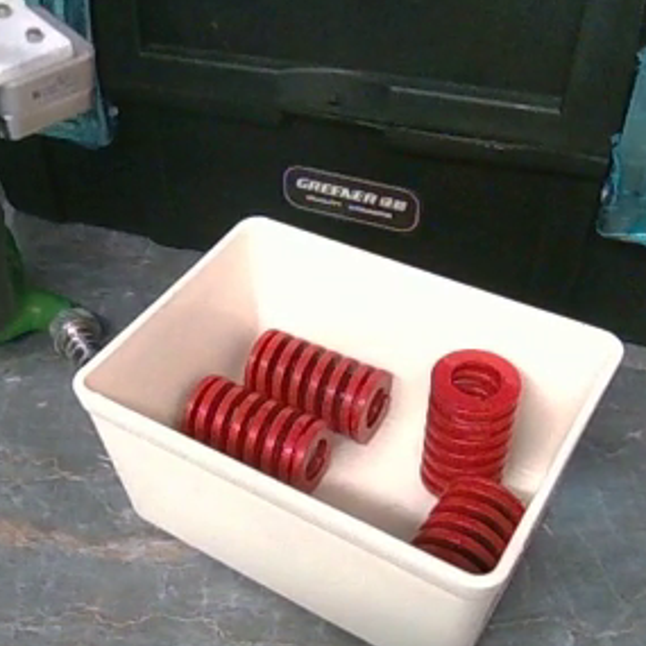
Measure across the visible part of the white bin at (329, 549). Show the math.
Physical size: about 12.1 cm
Edges: (244, 575), (400, 266)
Apparent size = sqrt((400 - 244)^2 + (575 - 266)^2) = 346 px
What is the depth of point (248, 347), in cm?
35.8
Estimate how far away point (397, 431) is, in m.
0.341
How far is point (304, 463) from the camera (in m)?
0.307
